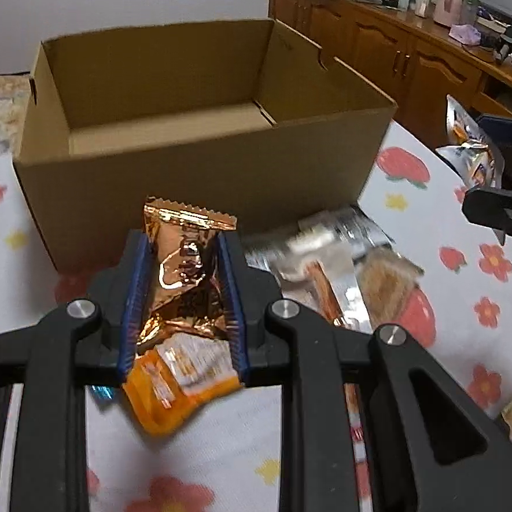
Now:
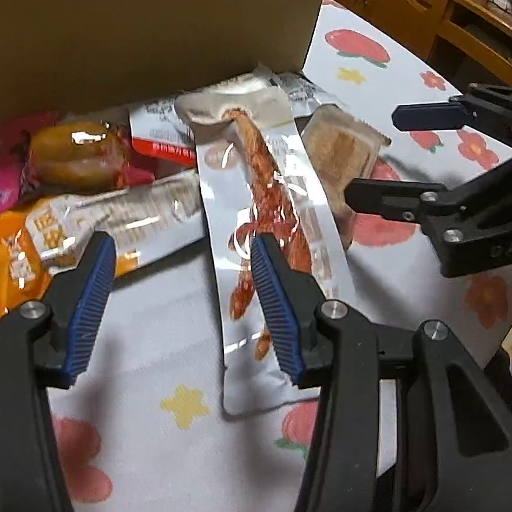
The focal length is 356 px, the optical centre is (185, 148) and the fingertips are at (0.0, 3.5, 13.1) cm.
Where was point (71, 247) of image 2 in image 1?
[200, 378]
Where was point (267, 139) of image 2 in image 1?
[335, 288]
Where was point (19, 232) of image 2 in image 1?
[158, 363]
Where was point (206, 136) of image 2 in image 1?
[290, 286]
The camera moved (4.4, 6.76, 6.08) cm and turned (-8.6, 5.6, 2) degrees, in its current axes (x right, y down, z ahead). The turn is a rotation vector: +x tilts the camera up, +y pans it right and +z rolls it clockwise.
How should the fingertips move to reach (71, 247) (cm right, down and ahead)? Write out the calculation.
Same point in image 1: (200, 378)
Lens distortion: too large to triangulate
Estimated depth ≈ 14.9 cm
Right of the camera ≈ -5.1 cm
Down from the camera ≈ 4.4 cm
Offset = (right, down, depth) - fingertips = (-5.1, 4.4, 14.9) - (0.0, 3.5, 13.1) = (-5.1, 0.9, 1.8) cm
Between the fingers? no
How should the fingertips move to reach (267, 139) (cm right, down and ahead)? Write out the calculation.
Same point in image 1: (335, 288)
Lens distortion: too large to triangulate
Estimated depth ≈ 19.7 cm
Right of the camera = (x - centre x) * depth / focal length = (267 - 185) * 19.7 / 356 = 4.5 cm
Down from the camera = (y - centre y) * depth / focal length = (139 - 148) * 19.7 / 356 = -0.5 cm
Offset = (right, down, depth) - fingertips = (4.5, -0.5, 19.7) - (0.0, 3.5, 13.1) = (4.5, -4.0, 6.6) cm
Between the fingers? no
